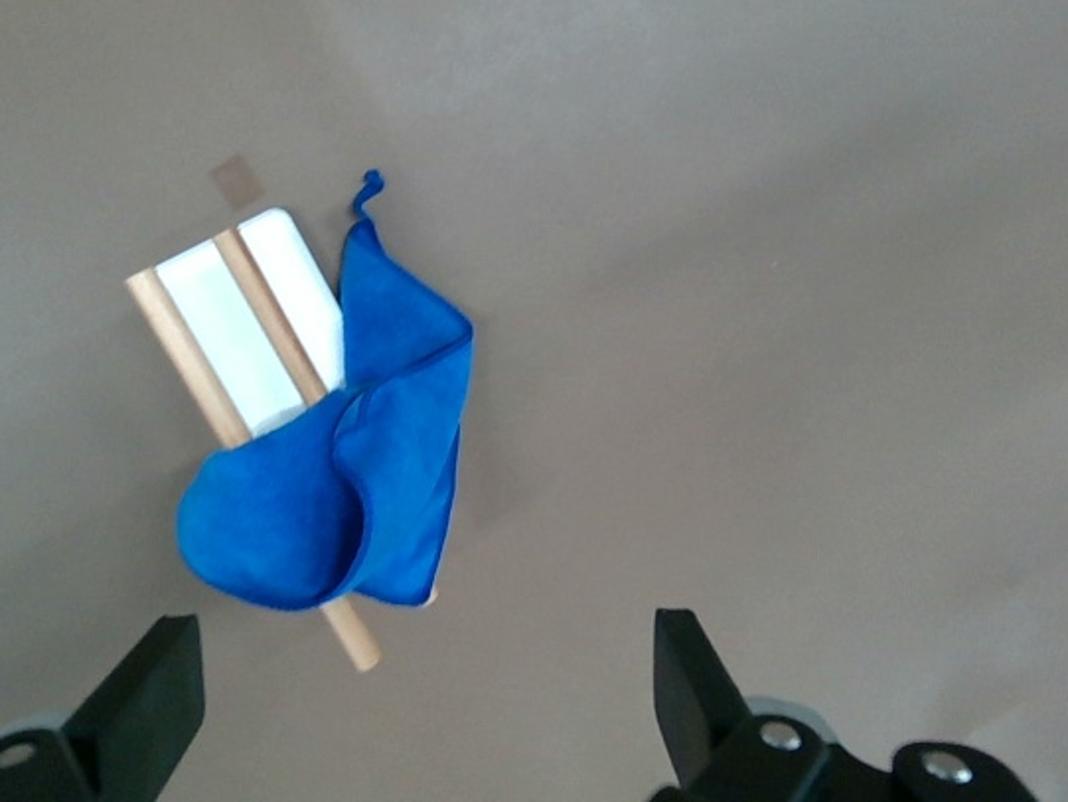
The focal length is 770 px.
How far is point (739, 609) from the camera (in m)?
0.605
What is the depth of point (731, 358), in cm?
57.1
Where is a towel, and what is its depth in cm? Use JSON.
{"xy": [330, 506], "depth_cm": 39.4}
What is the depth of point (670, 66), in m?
0.529
